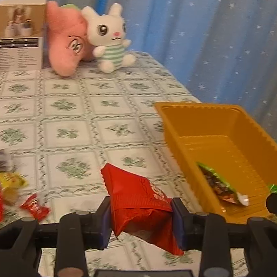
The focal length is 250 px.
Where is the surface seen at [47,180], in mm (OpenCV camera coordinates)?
(-134, 61, 348)

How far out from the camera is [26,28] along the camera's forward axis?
0.537 meters

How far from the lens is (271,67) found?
1021 millimetres

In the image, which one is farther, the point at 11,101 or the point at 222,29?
the point at 222,29

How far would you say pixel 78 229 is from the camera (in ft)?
0.288

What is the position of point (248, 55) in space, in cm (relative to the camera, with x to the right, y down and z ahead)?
(47.8, -36.4, 97.4)

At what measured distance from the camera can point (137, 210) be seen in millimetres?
126

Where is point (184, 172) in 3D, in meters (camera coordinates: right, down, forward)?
(0.075, 0.055, 0.403)

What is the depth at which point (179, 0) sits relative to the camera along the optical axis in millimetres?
820

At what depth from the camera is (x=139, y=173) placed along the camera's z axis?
15.65 inches

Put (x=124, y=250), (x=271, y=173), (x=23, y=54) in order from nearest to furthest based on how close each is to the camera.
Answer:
(x=124, y=250), (x=271, y=173), (x=23, y=54)

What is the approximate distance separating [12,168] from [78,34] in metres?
0.419

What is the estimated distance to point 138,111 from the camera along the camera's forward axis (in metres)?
0.540

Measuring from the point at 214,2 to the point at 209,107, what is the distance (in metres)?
0.580

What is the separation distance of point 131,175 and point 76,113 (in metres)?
0.369

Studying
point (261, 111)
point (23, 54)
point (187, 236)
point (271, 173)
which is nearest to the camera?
point (187, 236)

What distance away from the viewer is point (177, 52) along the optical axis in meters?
0.952

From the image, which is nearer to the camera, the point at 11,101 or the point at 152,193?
the point at 152,193

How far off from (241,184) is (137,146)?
0.661 ft

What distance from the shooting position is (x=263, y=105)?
1.145 meters

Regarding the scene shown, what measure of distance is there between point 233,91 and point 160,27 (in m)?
0.462

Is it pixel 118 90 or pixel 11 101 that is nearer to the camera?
pixel 11 101

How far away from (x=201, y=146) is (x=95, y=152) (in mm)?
209
